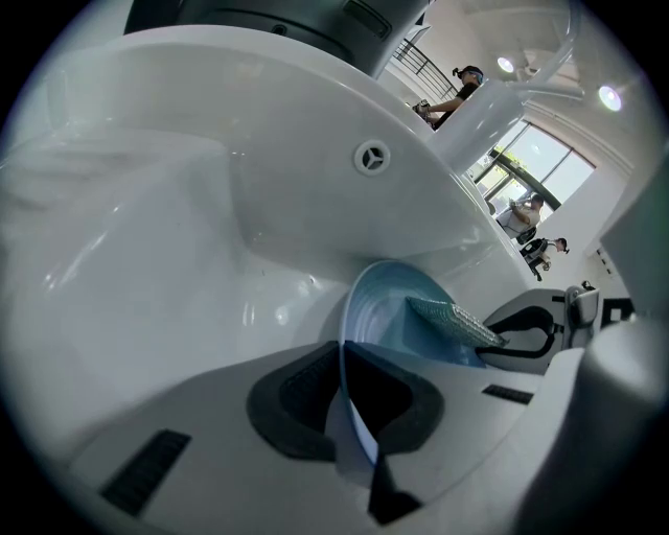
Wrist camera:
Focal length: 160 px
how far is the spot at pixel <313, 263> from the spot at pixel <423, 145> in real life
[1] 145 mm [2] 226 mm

1

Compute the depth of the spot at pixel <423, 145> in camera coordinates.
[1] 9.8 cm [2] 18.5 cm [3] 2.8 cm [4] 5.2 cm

1

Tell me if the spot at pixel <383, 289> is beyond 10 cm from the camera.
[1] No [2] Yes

2

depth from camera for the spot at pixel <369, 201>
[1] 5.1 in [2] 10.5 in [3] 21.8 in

1

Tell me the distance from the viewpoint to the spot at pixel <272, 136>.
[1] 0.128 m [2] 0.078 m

2

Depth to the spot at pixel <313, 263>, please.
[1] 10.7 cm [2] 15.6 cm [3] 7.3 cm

2

